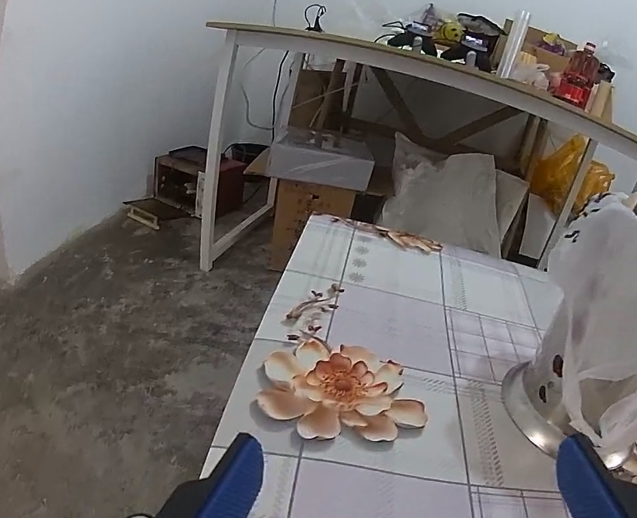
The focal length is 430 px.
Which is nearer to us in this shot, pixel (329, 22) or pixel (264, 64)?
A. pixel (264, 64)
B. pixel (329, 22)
B
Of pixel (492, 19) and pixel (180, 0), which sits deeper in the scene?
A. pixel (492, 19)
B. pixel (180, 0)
A
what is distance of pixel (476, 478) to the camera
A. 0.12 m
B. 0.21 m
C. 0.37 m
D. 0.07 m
B
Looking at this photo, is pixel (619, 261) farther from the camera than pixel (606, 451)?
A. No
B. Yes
A
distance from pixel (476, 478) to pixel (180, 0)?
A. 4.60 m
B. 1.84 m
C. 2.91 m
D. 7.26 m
B
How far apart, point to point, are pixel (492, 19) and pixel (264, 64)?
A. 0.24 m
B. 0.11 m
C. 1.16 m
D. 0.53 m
C
